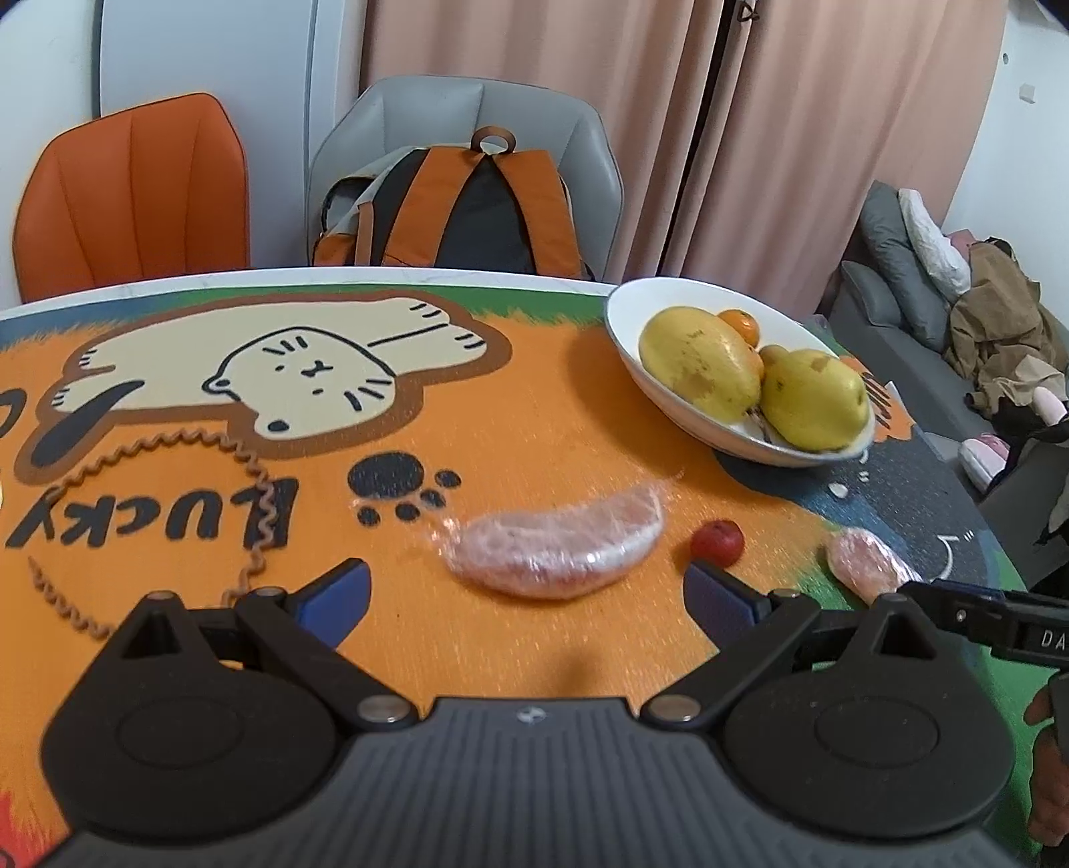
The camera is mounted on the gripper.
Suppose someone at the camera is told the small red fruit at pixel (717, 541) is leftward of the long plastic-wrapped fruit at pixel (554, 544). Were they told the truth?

no

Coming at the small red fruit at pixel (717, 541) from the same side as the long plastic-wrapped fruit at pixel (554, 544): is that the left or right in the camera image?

left

